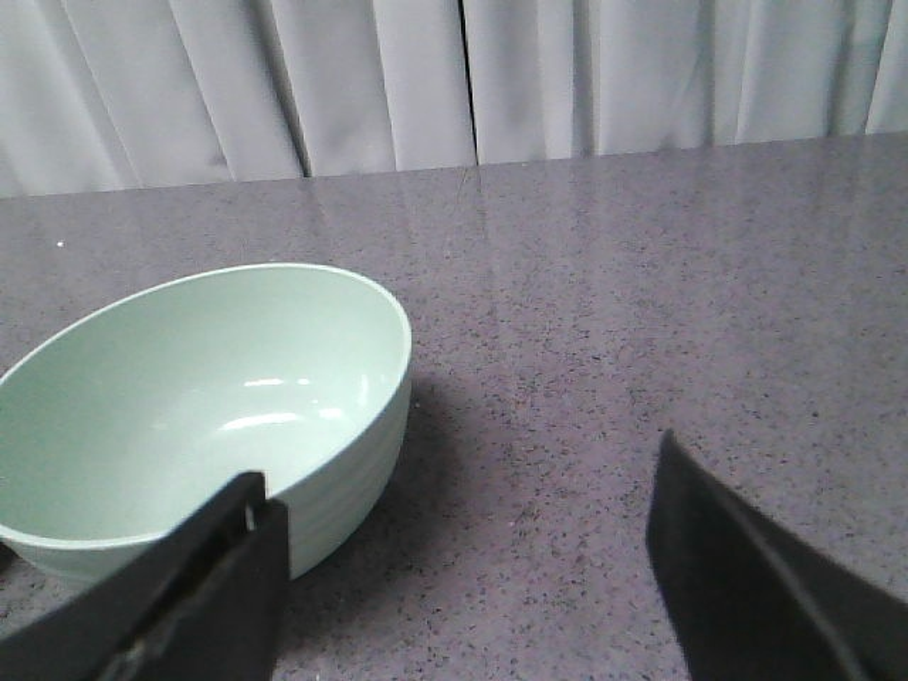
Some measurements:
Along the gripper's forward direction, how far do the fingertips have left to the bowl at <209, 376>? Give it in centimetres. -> 27.3 centimetres
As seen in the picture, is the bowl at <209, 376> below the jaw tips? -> no
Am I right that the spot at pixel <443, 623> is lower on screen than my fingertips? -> yes
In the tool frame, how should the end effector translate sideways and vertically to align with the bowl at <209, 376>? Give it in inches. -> left 5.7 inches; down 4.0 inches
